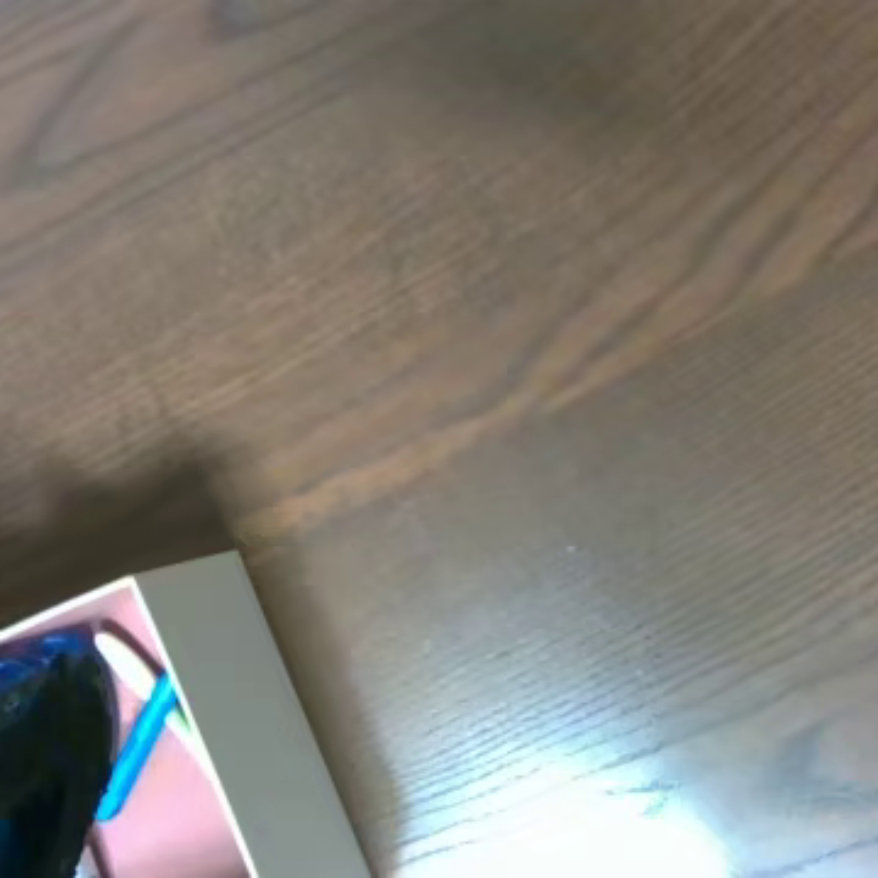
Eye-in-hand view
1. How should I move, left or right, to get my gripper in line with the box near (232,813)?
A: left B: right
A
2. how much further forward from fingertips to the box
A: 8.8 cm B: 14.3 cm C: 23.2 cm
B
3. I want to point straight at the box. In my camera view, up or down?
A: down B: up
A
